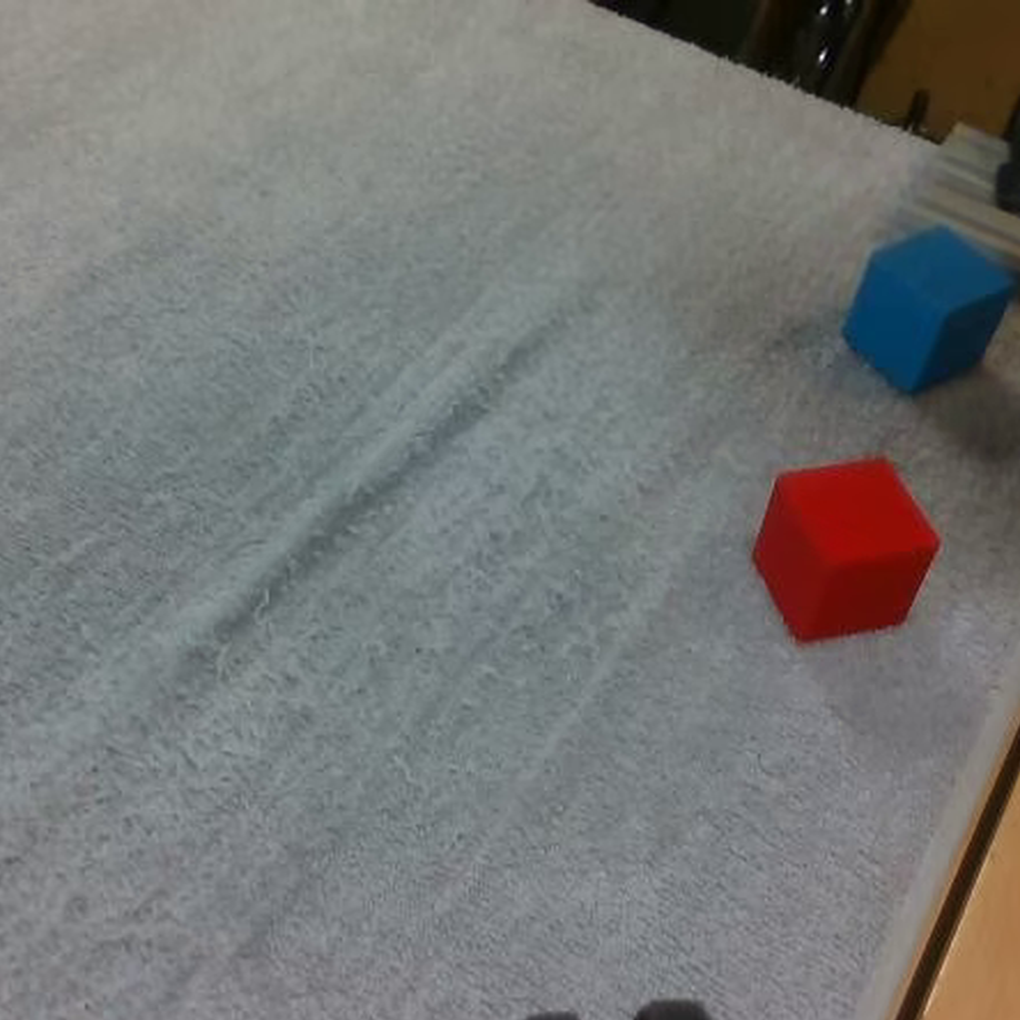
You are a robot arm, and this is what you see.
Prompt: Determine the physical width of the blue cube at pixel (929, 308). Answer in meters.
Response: Maybe 0.055 m.

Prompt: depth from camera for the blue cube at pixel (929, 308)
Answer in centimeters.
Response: The camera is 51.1 cm from the blue cube at pixel (929, 308).

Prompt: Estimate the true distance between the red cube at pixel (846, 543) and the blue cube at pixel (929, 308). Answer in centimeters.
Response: Close to 12.9 cm.

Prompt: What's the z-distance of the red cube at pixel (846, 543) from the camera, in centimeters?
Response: I'd say 42.8 cm.

